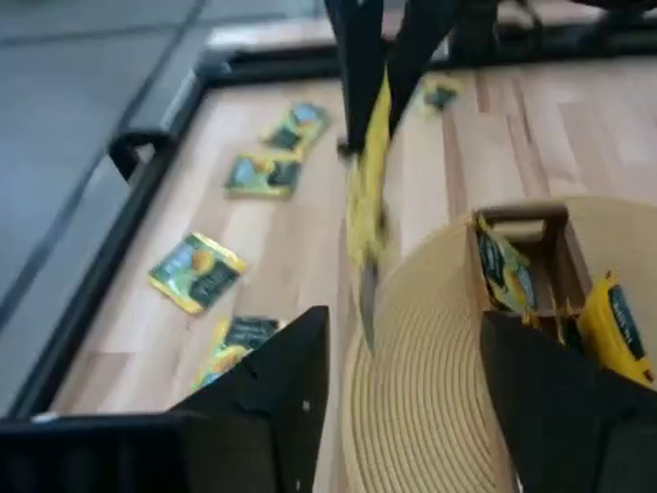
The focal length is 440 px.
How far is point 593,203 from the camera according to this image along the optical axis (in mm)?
385

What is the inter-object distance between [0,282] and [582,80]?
1993mm

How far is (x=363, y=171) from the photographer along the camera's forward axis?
0.395ft

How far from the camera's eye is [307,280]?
396 millimetres

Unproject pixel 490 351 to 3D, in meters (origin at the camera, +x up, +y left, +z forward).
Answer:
(-0.023, -0.036, 0.096)

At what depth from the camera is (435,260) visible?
37.9 centimetres

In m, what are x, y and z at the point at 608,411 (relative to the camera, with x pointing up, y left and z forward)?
(-0.023, -0.039, 0.057)

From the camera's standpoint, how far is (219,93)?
0.616 metres

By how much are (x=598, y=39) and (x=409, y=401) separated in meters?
0.494

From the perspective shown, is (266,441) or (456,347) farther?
(456,347)

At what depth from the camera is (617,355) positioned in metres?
0.216

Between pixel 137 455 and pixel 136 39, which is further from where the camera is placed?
pixel 136 39

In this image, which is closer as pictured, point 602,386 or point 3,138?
point 602,386

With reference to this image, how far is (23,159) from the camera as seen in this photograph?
224.9 cm

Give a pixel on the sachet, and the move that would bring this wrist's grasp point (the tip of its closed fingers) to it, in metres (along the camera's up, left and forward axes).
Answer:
(368, 192), offset (0.035, 0.009, 0.017)

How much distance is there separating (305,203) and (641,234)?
310mm

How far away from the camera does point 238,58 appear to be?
2.100ft

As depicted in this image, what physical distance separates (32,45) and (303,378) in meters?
3.792
